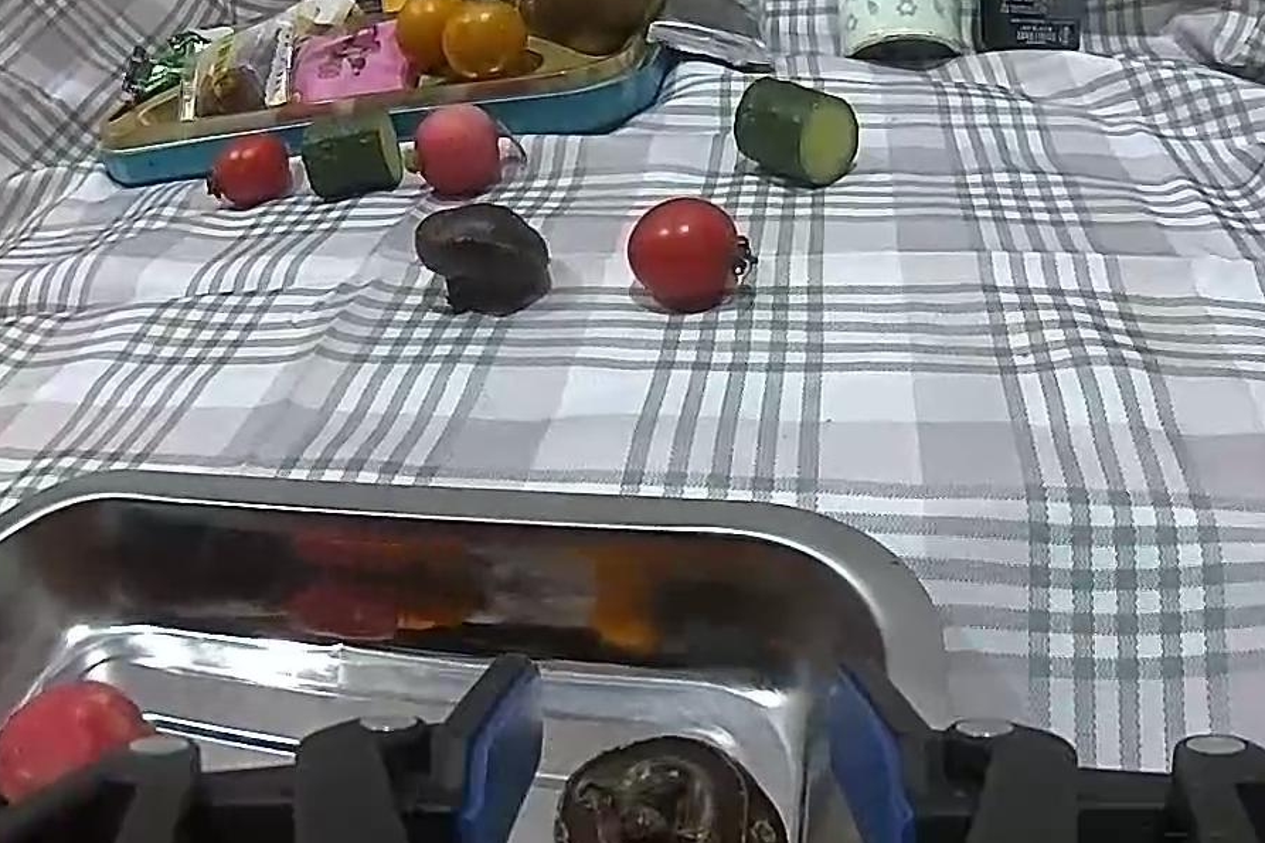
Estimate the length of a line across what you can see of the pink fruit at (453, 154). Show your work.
Real span ~ 3.7 cm
Endpoints: (416, 162), (503, 145)
Apparent span = sqrt((503 - 416)**2 + (162 - 145)**2) = 89 px
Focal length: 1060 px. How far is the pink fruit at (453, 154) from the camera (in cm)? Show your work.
Distance = focal length * real span / apparent span = 1060 * 3.7 / 89 = 44.1 cm
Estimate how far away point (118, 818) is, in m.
0.078
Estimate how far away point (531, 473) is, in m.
0.271
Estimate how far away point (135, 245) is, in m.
0.407
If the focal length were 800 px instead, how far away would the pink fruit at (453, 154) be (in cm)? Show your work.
Distance = focal length * real span / apparent span = 800 * 3.7 / 89 = 33.3 cm
